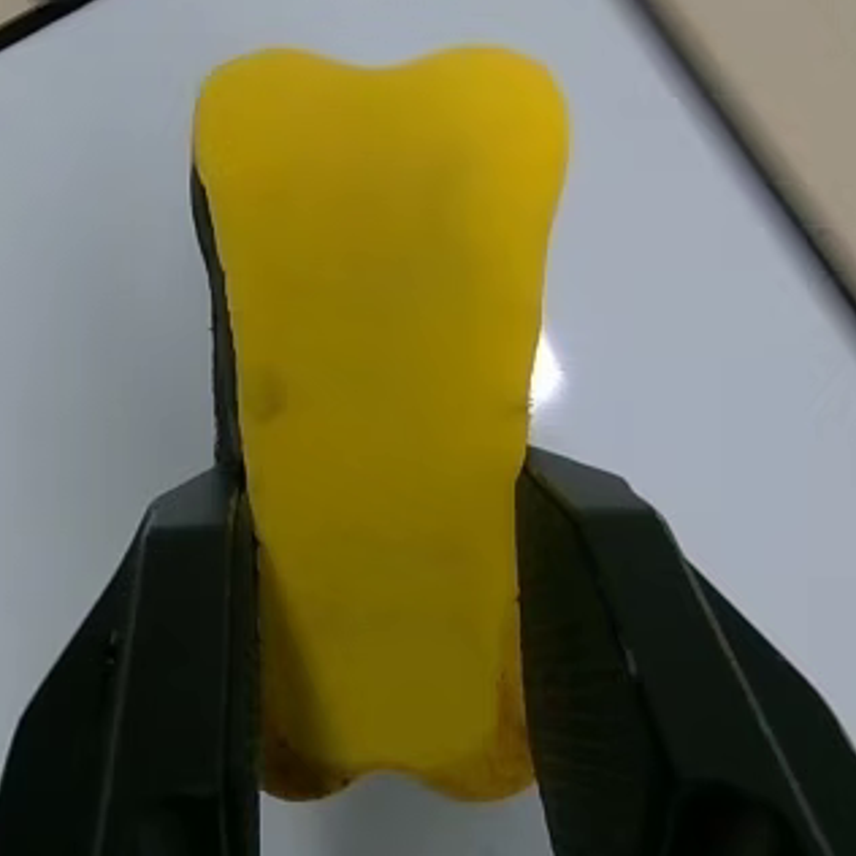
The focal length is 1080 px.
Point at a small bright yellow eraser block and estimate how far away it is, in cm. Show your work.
Location: (380, 196)
Opposite edges: (381, 69), (381, 767)
Apparent size = 767 - 69 = 698 px
True size ~ 6.1 cm
Depth = focal length * true size / apparent size = 1080 * 6.1 / 698 = 9.4 cm
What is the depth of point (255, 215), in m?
0.09
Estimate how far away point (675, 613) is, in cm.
7.1
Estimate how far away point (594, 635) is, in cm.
7.4
